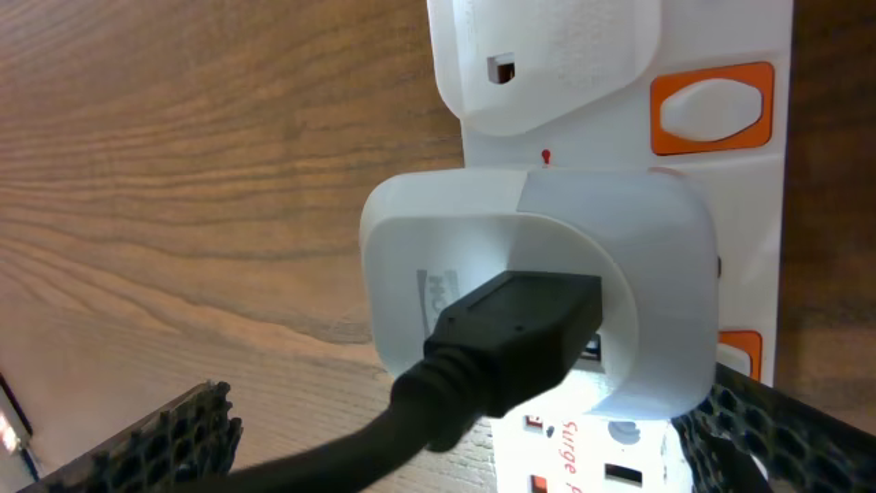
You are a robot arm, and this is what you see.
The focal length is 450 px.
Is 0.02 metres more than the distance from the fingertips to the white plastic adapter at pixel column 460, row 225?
no
